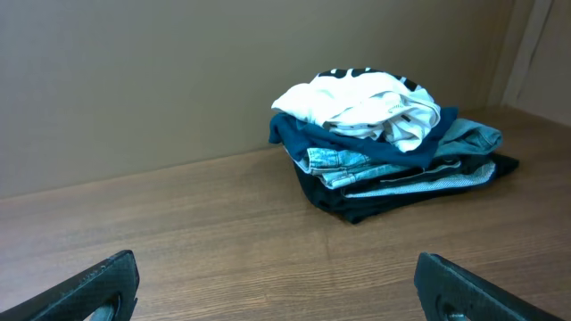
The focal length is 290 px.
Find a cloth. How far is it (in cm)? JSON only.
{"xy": [359, 102], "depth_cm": 40.1}
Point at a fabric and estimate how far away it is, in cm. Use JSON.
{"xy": [342, 168], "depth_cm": 40.7}
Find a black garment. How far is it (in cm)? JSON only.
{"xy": [355, 209], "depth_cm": 38.8}
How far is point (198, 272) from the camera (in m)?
0.351
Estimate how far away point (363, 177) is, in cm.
39.8
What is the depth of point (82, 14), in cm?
47.8
